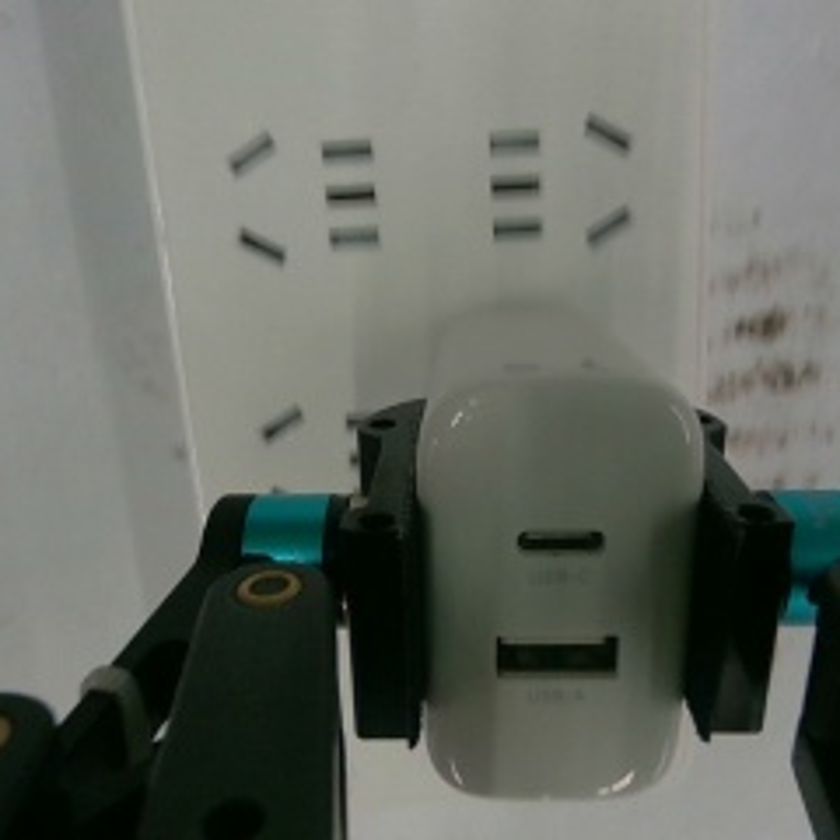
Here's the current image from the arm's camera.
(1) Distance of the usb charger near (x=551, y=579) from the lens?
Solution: 3.3in
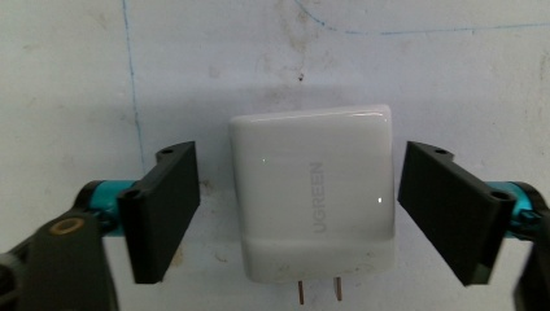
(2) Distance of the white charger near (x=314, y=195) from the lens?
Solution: 3.1in
